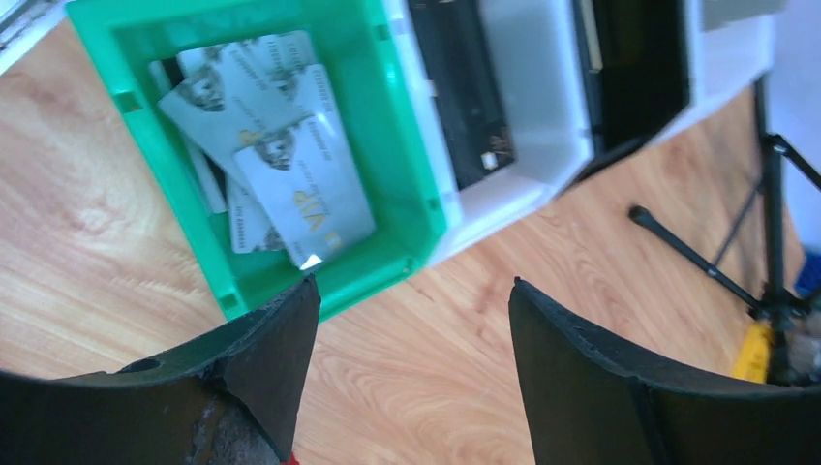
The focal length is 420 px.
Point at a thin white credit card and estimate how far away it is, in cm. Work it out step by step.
Pixel: (297, 169)
Opposite edges: (280, 130), (344, 249)
Apparent size = sqrt((344 - 280)^2 + (249 - 130)^2) = 135 px
Physical size ≈ 8.2 cm
Distance = focal length * physical size / apparent size = 420 * 8.2 / 135 = 25.5 cm
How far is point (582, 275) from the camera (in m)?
0.419
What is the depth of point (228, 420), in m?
0.077
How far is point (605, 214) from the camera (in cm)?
41.9
